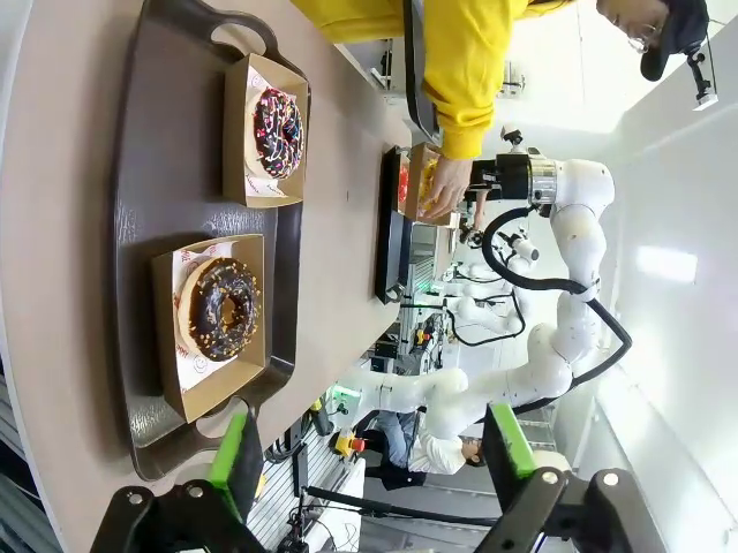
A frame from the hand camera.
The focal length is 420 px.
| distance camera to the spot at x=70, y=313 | 23.0cm. |
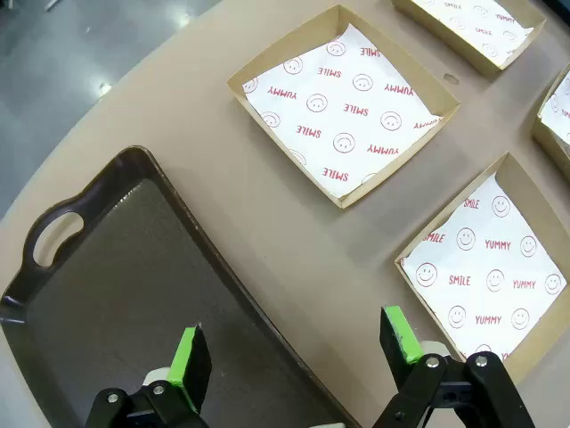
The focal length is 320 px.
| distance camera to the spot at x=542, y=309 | 20.7cm. |
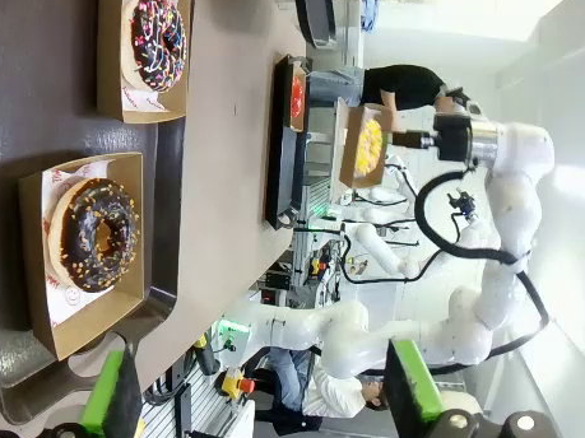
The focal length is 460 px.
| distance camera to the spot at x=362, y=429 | 395.4cm. |
